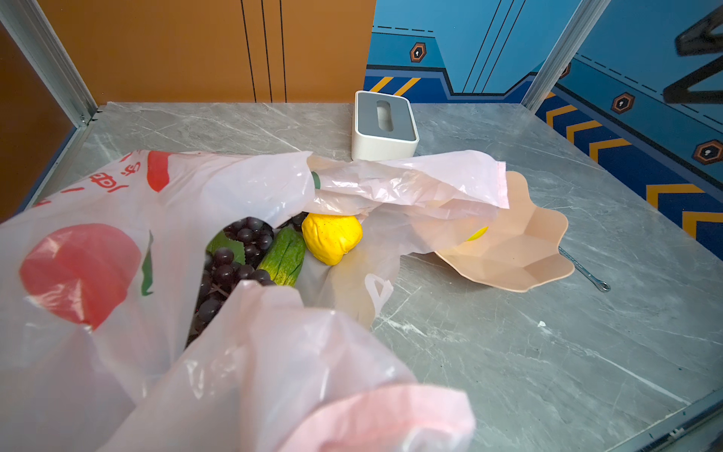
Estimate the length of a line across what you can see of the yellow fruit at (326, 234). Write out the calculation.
Physical size ≈ 5.5 cm
Edges: (310, 251), (346, 216)
Size in the image = sqrt((346 - 310)^2 + (251 - 216)^2) = 50 px
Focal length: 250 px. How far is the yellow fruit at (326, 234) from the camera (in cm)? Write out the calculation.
Depth = focal length * physical size / size in the image = 250 * 5.5 / 50 = 27.5 cm
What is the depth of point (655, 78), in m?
0.596
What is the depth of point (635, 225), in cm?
52.1
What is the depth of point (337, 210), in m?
0.264
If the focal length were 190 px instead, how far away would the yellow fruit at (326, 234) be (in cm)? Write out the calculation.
Depth = focal length * physical size / size in the image = 190 * 5.5 / 50 = 20.9 cm
